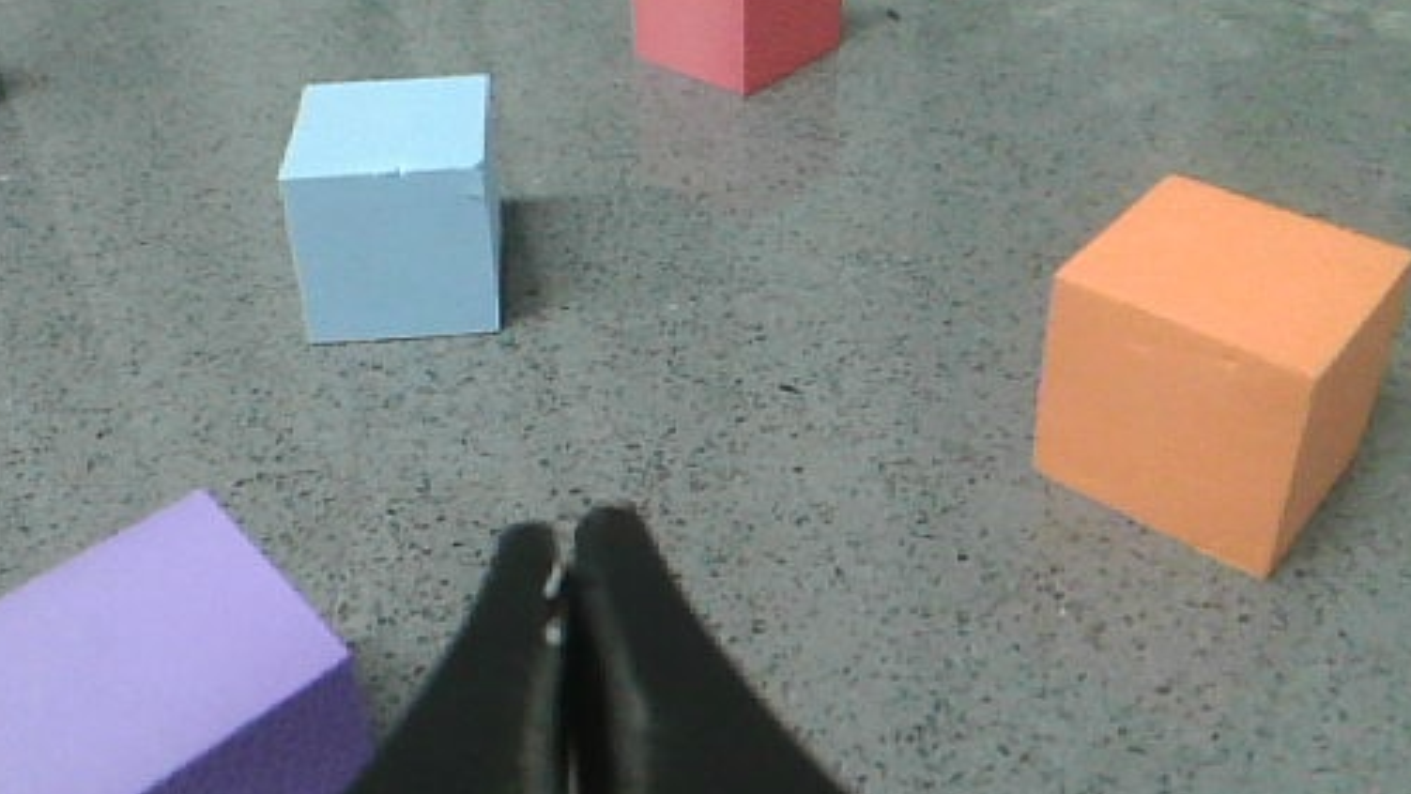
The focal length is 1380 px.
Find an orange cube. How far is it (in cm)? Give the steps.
Location: (1223, 325)
Endpoints: (1152, 528), (1260, 204)
Size in pixels = √((1260 - 1152)² + (528 - 204)²) = 342 px
Physical size ≈ 8.3 cm
Depth = focal length × physical size / size in pixels = 1380 × 8.3 / 342 = 33.5 cm
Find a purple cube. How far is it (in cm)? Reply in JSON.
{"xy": [153, 705], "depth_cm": 24.6}
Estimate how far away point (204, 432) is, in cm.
40.1
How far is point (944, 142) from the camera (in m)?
0.51
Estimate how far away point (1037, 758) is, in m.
0.29
